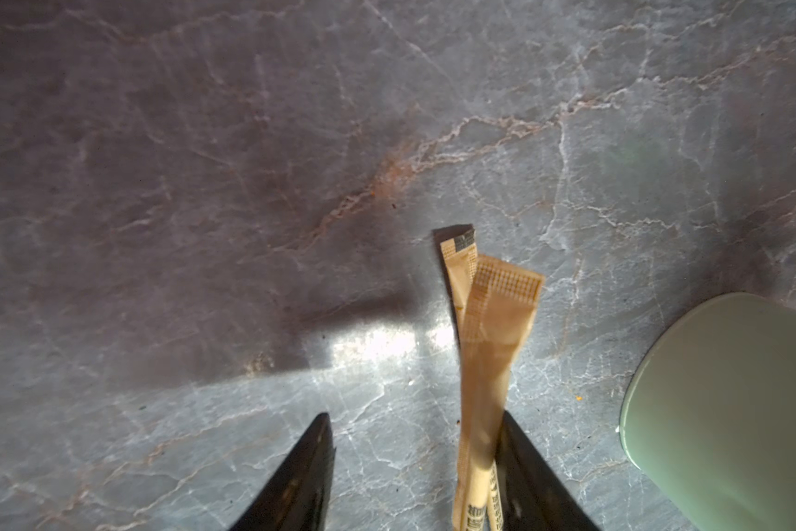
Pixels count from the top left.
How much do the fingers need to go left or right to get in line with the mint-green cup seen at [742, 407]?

right: 125mm

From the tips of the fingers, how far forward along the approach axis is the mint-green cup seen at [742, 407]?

18mm

